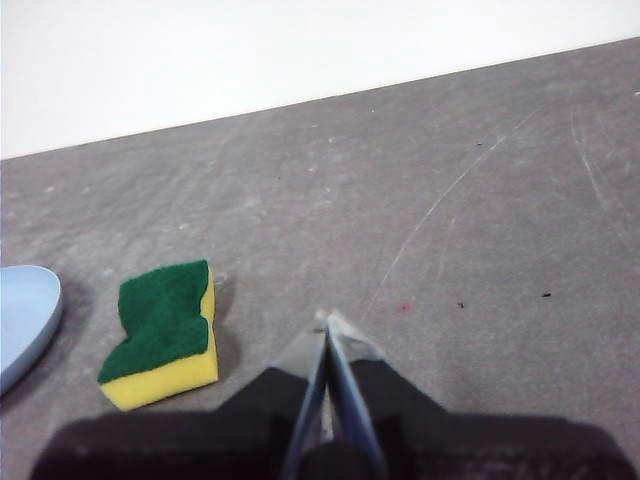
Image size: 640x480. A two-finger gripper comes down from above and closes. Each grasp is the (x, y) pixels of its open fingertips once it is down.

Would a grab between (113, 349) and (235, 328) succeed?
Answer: Yes

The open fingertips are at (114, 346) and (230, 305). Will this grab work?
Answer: Yes

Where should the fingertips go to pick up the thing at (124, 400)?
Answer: [[110, 344], [233, 310]]

